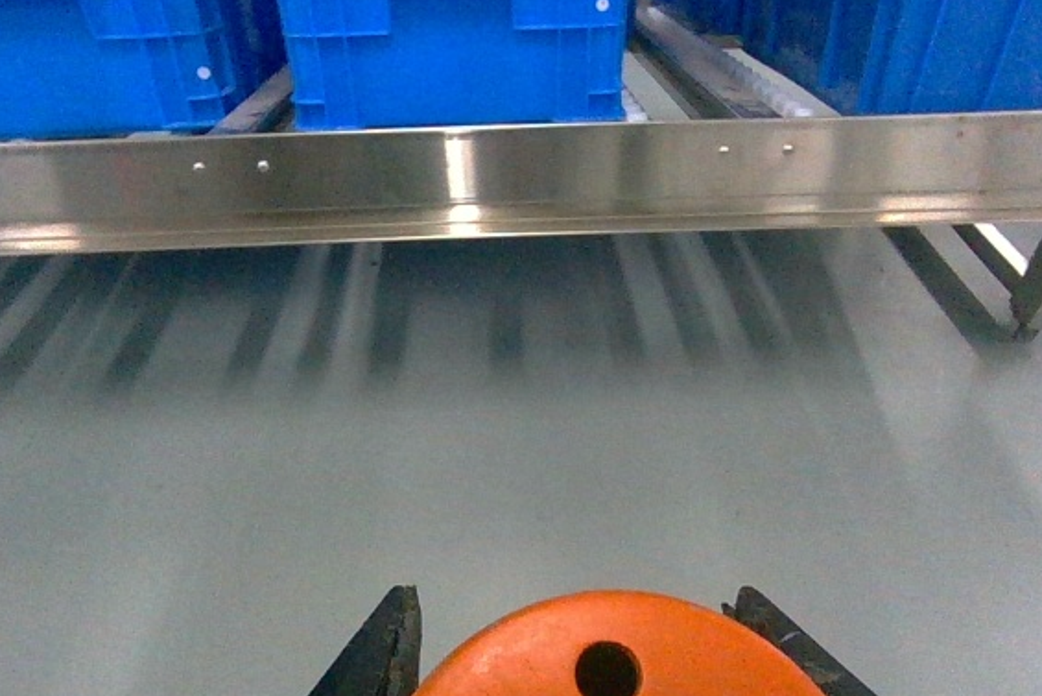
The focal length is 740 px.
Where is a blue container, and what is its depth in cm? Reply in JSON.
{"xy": [378, 56], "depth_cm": 67.4}
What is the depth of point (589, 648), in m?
0.067
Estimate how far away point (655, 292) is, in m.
1.125
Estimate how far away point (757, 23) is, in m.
0.985
